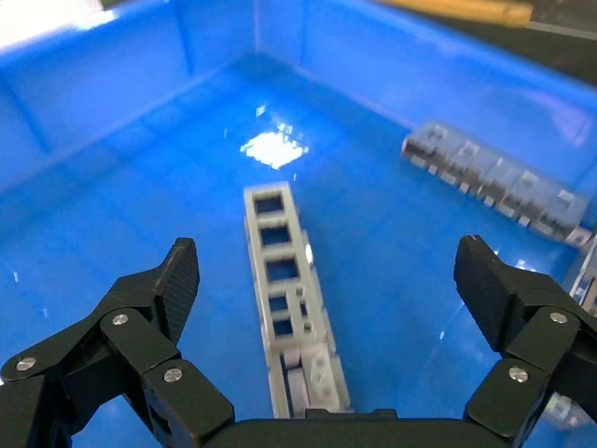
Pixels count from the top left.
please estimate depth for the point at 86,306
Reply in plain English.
In this image, the depth of the point at 86,306 is roughly 20cm.
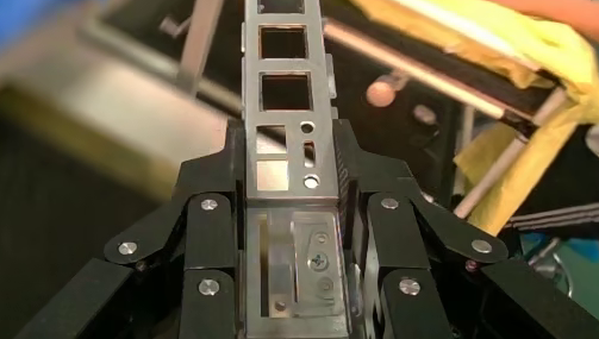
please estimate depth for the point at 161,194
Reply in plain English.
In this image, the depth of the point at 161,194 is roughly 47cm.
